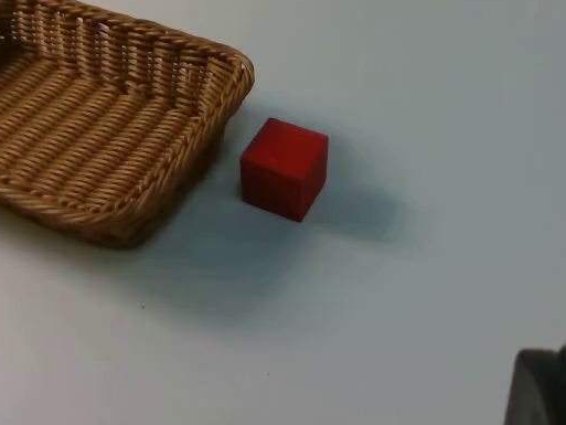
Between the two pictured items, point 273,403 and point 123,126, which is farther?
point 123,126

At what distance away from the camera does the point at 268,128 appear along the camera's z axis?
1.651 ft

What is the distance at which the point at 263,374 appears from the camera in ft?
1.389

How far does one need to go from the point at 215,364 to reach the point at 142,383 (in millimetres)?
46

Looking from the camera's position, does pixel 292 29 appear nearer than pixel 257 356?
No

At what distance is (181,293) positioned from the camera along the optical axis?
465 millimetres

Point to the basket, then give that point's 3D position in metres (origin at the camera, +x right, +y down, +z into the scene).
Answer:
(62,129), at (-0.182, -0.068, 0.565)

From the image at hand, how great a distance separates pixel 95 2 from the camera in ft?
2.309

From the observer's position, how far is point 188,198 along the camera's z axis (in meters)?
0.524

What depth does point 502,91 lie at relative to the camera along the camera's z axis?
60.6cm

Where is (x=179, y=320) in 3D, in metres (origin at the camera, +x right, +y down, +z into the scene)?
(-0.069, 0.072, 0.451)

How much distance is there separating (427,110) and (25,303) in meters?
0.359

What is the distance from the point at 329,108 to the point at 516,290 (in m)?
0.229

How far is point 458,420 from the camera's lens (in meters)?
0.402

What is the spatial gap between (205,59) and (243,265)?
17.4cm

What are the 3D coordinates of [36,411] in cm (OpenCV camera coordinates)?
(-14.7, 11.9, 41.1)

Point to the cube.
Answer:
(284, 168)

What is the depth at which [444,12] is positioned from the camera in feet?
2.262

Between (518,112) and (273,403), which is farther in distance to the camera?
(518,112)
